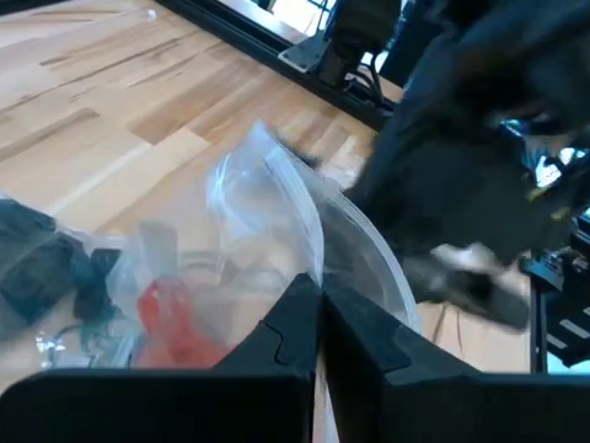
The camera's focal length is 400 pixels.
How far from the spot at (395, 353) is the spot at (342, 417)? (in cm)
1.9 centimeters
What's the depth of the spot at (342, 417) in this frame? (in cm)
7.3 centimeters
Which one is farther, camera-wise: the spot at (395, 352) or the spot at (407, 214)?
the spot at (407, 214)
